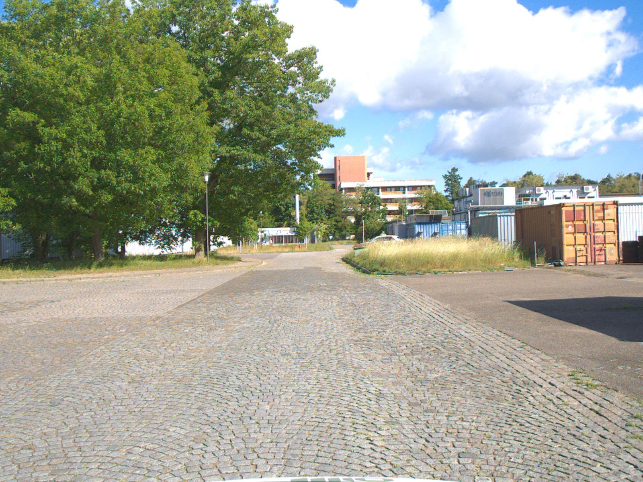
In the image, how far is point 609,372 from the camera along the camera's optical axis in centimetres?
736

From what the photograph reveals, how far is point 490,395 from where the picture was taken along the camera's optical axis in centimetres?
654

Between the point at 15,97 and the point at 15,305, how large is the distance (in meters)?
18.2

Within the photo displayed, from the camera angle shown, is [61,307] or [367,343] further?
[61,307]

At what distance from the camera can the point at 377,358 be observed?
8.53 meters

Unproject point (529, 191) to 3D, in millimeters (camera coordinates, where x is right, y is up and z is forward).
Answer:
(21223, 4795, 66551)

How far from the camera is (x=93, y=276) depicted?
30559 mm

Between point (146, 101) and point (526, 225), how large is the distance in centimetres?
1890

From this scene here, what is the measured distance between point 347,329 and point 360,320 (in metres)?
1.16

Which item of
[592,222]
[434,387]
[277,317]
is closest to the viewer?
[434,387]

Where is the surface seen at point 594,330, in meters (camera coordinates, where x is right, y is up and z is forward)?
(4.22, -1.32, 10.15)

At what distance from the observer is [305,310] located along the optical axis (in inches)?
558

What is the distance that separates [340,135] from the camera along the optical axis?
41607 millimetres

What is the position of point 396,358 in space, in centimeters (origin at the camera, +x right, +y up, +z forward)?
(97, -146, 850)

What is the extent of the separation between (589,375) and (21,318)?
11.3 metres

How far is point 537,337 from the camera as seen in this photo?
9.84 meters

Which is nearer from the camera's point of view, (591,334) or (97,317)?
(591,334)

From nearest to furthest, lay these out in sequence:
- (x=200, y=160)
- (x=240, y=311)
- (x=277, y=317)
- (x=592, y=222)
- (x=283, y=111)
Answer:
(x=277, y=317) < (x=240, y=311) < (x=592, y=222) < (x=200, y=160) < (x=283, y=111)

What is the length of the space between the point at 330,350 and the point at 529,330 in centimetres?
357

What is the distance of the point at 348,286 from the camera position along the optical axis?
2126 cm

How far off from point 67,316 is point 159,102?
17.6m

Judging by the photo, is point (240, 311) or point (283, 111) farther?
point (283, 111)

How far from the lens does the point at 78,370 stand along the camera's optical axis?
7.92 meters
